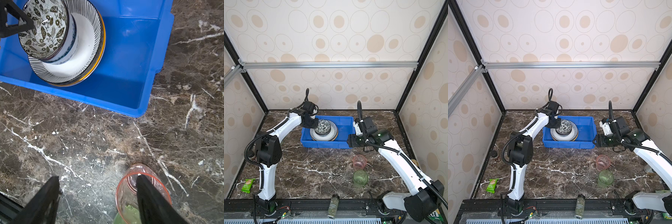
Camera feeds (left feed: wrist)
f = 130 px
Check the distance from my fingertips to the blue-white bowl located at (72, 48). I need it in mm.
249
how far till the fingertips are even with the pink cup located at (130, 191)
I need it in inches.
4.5
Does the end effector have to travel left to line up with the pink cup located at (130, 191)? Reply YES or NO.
NO
